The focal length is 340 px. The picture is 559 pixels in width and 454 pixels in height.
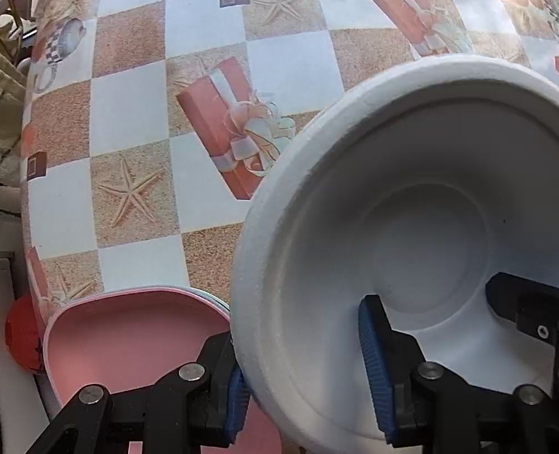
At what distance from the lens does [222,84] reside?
21.9 cm

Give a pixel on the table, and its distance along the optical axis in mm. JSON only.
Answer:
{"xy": [186, 105], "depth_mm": 218}

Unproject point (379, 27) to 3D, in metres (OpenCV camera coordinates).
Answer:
(0.074, -0.153, 0.223)

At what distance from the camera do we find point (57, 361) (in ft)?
0.551

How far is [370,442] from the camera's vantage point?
93 mm

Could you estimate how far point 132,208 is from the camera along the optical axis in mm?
213

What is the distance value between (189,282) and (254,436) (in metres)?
0.103

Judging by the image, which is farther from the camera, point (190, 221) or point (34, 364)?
point (34, 364)

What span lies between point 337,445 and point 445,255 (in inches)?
3.52

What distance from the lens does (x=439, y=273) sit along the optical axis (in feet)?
0.444

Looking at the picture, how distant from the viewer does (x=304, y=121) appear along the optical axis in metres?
0.218

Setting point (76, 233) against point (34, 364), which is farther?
point (34, 364)

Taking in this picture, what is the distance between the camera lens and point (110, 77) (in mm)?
219

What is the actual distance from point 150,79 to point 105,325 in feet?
0.548

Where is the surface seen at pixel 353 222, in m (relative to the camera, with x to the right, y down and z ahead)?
(0.027, -0.001, 0.123)

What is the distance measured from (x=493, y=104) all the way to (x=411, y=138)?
1.21 inches

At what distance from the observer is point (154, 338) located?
184mm

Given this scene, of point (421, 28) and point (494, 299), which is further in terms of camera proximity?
point (421, 28)
